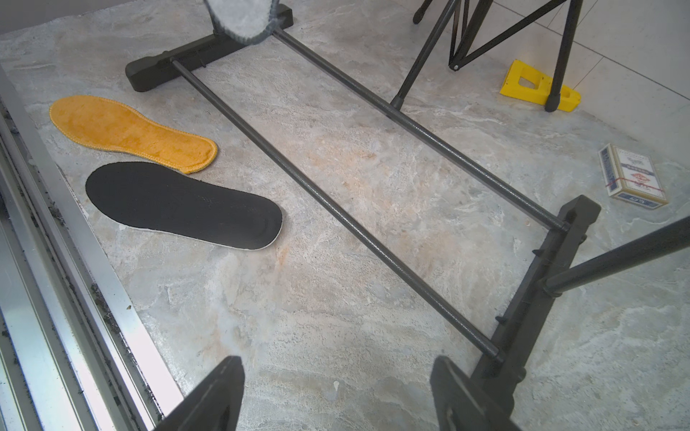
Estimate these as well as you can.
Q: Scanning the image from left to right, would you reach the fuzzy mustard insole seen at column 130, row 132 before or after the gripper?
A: before
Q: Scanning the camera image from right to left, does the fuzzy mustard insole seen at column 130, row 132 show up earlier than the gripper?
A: no
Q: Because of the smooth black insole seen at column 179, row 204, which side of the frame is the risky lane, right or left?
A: left
